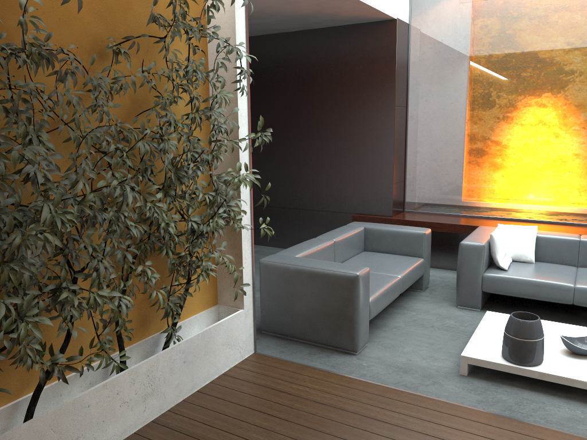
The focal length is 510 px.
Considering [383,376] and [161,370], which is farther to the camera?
[383,376]

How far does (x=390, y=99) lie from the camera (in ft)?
20.5

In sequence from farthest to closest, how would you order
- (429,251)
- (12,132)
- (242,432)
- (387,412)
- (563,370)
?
1. (429,251)
2. (563,370)
3. (387,412)
4. (242,432)
5. (12,132)

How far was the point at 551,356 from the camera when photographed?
3551mm

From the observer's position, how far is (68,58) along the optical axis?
7.54ft

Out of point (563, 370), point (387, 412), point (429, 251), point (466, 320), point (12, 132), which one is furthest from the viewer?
point (429, 251)

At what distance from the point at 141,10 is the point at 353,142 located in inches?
154

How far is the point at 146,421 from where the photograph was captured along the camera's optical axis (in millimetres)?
3038

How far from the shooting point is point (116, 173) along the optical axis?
111 inches

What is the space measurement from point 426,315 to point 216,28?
3.12 meters

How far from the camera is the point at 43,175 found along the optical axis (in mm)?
2426

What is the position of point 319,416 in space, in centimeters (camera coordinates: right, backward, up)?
(16, -310, -120)

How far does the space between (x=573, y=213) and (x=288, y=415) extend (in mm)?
4451

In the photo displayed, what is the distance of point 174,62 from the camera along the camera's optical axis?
3.17 meters

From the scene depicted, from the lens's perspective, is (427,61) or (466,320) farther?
(427,61)

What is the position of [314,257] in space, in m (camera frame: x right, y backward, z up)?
(0.20, -4.62, -0.34)

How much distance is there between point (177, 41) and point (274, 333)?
2.43m

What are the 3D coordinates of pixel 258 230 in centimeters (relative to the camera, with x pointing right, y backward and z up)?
(-52, -759, -16)

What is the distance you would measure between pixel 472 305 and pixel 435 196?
6.96ft

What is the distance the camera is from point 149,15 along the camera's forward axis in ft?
10.2

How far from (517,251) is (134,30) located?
13.2ft

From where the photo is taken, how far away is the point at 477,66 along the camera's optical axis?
6121 millimetres

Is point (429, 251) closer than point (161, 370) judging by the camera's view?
No
